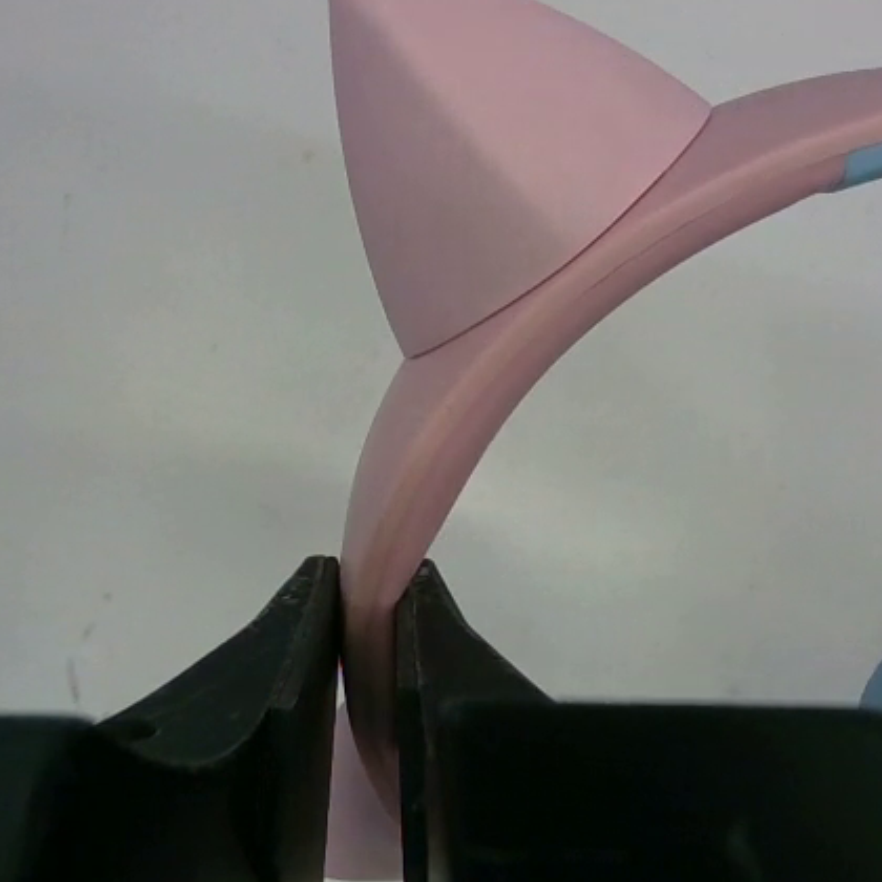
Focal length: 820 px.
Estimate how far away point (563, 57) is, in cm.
10.6
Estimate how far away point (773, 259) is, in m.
0.518
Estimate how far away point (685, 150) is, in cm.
10.0
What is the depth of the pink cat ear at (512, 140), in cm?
10.9
